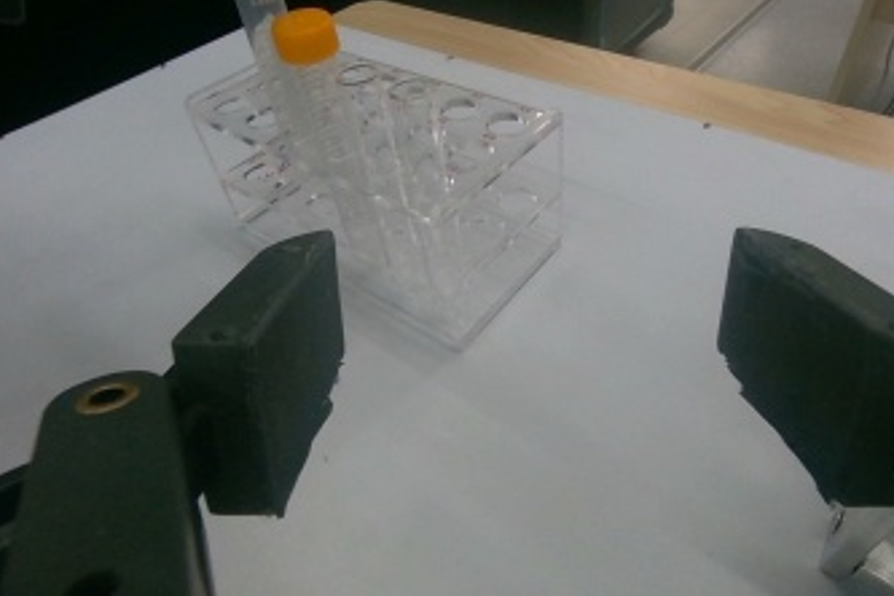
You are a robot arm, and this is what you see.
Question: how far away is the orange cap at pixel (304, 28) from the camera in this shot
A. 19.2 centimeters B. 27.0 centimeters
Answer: A

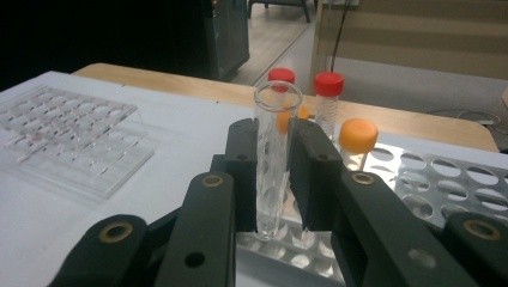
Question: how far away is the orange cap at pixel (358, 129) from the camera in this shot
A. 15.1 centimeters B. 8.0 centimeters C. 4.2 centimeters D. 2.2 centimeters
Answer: A

